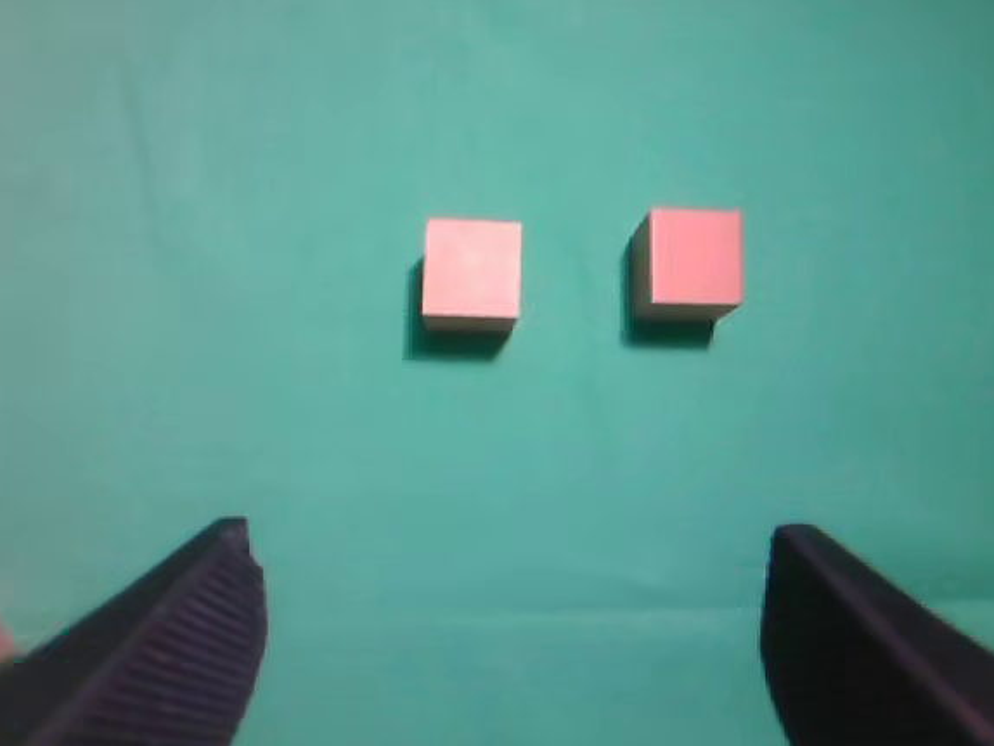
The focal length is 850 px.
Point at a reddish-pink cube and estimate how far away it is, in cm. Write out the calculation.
Location: (688, 250)
Edges: (632, 264), (742, 264)
Span in the image = 742 - 632 = 110 px
Physical span ≈ 3.6 cm
Depth = focal length · physical span / span in the image = 850 · 3.6 / 110 = 27.8 cm
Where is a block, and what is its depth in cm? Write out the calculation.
Location: (471, 255)
Edges: (469, 331), (475, 221)
Span in the image = √((475 - 469)² + (331 - 221)²) = 110 px
Physical span ≈ 3.7 cm
Depth = focal length · physical span / span in the image = 850 · 3.7 / 110 = 28.6 cm
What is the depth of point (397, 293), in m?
0.29
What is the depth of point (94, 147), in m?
0.30
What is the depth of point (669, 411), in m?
0.29
